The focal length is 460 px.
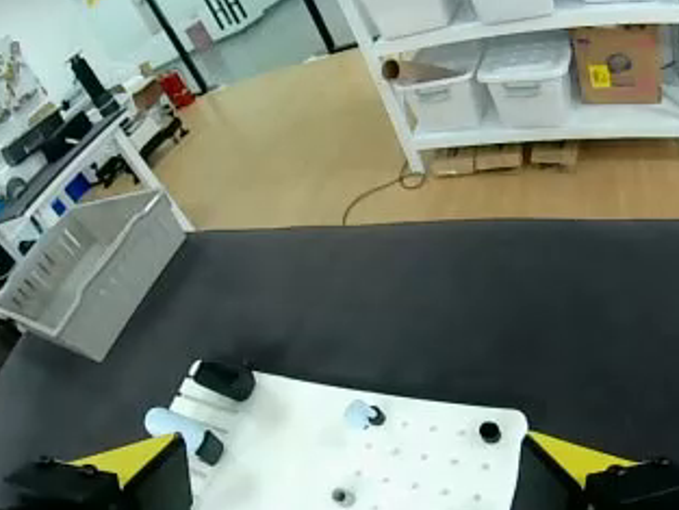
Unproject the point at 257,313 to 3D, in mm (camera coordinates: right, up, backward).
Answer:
(-81, -56, -441)

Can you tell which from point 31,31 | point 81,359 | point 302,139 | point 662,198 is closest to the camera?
point 81,359

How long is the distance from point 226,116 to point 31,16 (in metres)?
2.823

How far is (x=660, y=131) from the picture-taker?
124.7 centimetres

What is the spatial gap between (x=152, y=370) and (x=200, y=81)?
14.825 feet

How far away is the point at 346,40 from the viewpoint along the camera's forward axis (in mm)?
3510

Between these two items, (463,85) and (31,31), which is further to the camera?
(31,31)

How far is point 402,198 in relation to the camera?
177.9 cm

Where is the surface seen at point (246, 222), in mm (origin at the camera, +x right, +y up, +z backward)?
(-446, 157, -2167)

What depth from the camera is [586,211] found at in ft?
4.371

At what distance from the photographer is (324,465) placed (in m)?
0.285

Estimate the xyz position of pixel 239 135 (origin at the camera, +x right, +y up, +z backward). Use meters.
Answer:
(-0.691, 0.825, -3.048)

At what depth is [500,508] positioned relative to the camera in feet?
0.714

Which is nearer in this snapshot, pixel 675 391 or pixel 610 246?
pixel 675 391

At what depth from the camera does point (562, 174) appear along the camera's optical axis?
149.4 cm

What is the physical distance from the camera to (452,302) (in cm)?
35.0

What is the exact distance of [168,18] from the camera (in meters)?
3.886

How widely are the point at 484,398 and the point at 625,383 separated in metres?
0.095

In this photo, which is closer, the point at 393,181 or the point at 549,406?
the point at 549,406

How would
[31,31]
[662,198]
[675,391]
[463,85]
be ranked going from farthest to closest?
[31,31]
[463,85]
[662,198]
[675,391]

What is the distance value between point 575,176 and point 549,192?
0.124 m

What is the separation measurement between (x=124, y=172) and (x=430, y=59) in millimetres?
3089

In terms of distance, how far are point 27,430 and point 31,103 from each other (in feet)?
14.848
